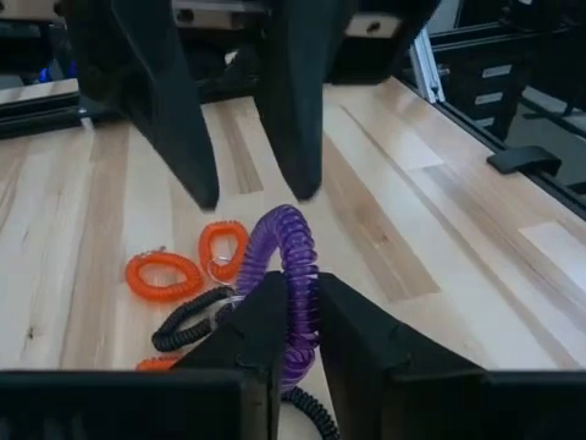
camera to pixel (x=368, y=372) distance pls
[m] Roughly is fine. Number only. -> 0.07
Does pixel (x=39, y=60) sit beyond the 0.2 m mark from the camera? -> No.
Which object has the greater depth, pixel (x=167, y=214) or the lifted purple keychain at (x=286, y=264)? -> pixel (x=167, y=214)
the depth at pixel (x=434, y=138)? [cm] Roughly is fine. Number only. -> 44
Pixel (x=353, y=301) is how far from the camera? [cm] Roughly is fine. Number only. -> 9
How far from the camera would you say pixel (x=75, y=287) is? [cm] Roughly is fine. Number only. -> 30
